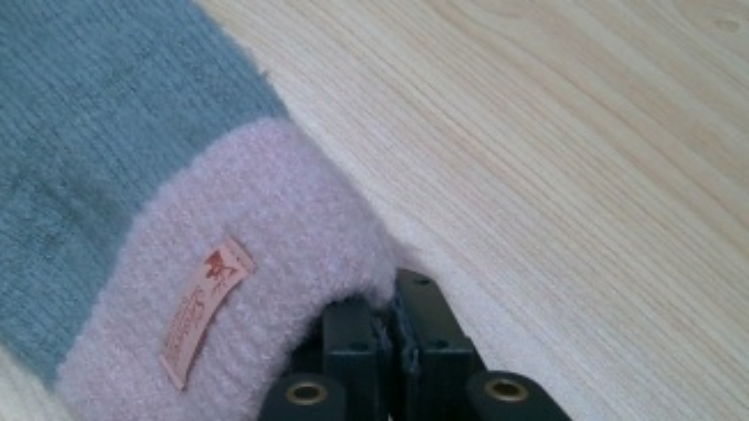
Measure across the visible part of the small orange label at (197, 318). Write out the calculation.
Actual size ≈ 2.8 cm
Edge pixels: (168, 371), (239, 245)
Size in pixels = √((239 - 168)² + (371 - 245)²) = 145 px
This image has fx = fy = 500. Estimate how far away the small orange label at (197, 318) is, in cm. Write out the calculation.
Distance = focal length × actual size / size in pixels = 500 × 2.8 / 145 = 9.7 cm
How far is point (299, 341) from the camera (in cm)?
9.1
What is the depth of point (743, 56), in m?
0.195
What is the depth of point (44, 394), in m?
0.140
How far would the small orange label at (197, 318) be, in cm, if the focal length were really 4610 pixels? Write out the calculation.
Distance = focal length × actual size / size in pixels = 4610 × 2.8 / 145 = 89.0 cm
